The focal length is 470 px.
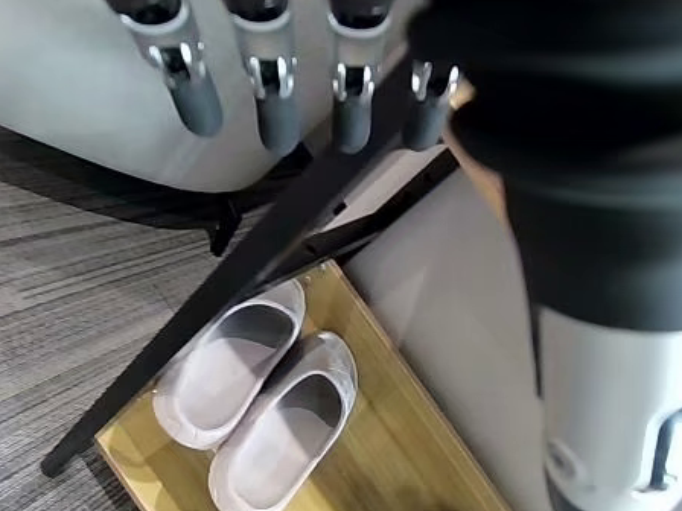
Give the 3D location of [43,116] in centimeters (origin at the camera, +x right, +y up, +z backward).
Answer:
(-38.0, 17.4, -63.8)

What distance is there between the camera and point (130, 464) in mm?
522

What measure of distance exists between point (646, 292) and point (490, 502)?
0.608 meters

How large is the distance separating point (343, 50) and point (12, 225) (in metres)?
0.759

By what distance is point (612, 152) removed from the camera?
0.057 meters

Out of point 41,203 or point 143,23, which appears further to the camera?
point 41,203

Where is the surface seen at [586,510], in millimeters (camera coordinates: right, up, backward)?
(48, -49, -88)

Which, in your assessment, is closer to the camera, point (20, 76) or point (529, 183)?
point (529, 183)

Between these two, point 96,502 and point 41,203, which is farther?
point 41,203

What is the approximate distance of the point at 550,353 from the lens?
0.079 meters

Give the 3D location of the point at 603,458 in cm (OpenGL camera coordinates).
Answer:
(4.6, -3.5, -8.0)

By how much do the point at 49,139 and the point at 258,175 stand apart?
317 millimetres

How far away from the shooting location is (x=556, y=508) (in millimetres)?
95

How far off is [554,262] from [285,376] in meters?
0.440

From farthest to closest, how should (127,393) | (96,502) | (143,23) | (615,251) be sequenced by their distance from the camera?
(96,502)
(127,393)
(143,23)
(615,251)

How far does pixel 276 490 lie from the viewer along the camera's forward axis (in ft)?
1.371

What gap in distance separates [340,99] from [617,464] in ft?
0.394

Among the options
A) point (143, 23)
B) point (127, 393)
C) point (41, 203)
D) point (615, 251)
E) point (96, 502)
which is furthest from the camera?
point (41, 203)

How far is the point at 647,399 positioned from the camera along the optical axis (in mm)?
72

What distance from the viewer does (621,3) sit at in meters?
0.051

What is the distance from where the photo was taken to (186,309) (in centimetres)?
35.6

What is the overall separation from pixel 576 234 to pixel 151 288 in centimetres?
82.5

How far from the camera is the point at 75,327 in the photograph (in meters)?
0.677
